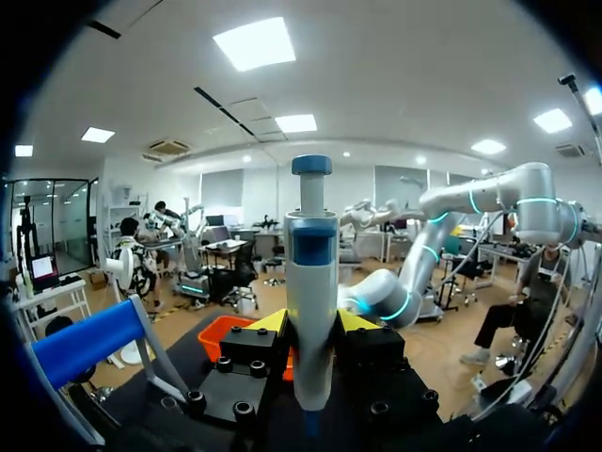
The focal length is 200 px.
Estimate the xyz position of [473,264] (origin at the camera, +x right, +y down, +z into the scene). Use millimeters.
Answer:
(2228, 387, 2039)

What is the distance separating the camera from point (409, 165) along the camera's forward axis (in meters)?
4.474

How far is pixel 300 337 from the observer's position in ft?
0.298

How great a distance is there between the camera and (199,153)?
3.684 metres

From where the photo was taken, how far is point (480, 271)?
82.34 inches

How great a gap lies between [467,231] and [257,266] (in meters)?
5.128

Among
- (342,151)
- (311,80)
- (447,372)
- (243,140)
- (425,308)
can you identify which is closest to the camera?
(447,372)

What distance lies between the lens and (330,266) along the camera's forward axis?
84 mm

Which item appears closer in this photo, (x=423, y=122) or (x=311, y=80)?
(x=311, y=80)

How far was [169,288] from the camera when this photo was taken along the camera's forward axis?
101.89 inches

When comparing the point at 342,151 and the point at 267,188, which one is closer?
the point at 342,151

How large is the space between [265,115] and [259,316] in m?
2.701

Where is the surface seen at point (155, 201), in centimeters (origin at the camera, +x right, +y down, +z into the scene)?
(-399.0, -87.3, 396.5)

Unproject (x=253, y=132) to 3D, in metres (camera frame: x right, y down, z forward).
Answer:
(-0.999, -1.818, 3.075)

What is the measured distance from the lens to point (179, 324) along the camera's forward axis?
170.1cm

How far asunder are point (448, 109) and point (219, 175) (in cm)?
568.9

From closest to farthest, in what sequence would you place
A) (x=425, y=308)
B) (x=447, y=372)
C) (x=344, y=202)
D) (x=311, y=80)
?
(x=447, y=372) < (x=311, y=80) < (x=425, y=308) < (x=344, y=202)

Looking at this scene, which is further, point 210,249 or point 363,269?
point 363,269

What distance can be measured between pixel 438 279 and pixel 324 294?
3.841 m

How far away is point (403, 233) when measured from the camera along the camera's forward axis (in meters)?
4.504

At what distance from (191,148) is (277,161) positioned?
2151mm

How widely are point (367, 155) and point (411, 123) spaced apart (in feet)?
5.510

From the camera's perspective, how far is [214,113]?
86.25 inches
